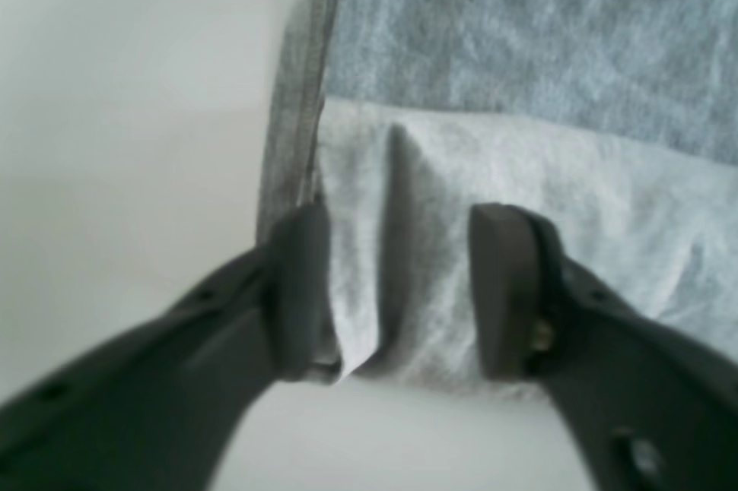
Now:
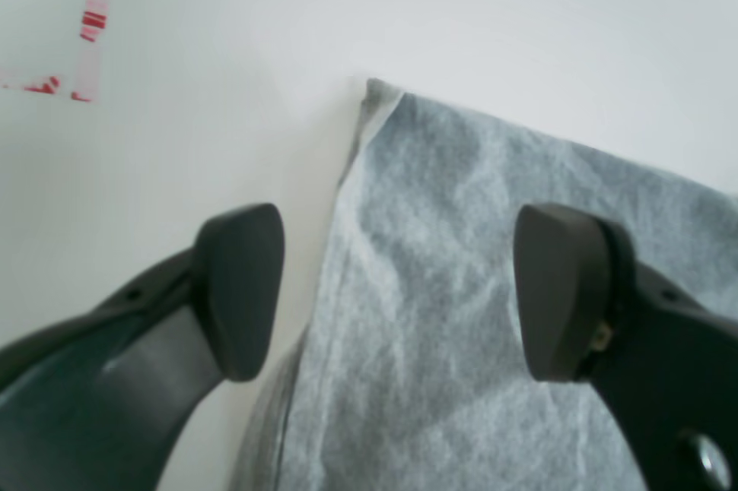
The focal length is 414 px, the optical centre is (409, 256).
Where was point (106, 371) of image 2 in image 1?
on the gripper
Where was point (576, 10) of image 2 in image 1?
out of view
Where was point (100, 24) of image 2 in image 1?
out of view
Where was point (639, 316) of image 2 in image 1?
on the gripper
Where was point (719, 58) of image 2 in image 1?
out of view
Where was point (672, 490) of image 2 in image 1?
on the gripper
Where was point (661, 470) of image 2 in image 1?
on the gripper
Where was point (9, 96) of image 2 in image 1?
out of view
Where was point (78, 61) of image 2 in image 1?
out of view
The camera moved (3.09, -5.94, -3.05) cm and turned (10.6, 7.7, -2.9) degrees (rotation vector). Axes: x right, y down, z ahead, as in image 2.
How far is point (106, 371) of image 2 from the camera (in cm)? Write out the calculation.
In image 1: it moves with the camera, so can't triangulate
Estimated depth ≈ 6.2 cm
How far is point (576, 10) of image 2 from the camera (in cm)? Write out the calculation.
In image 1: out of view, so can't triangulate
Estimated depth ≈ 25.8 cm
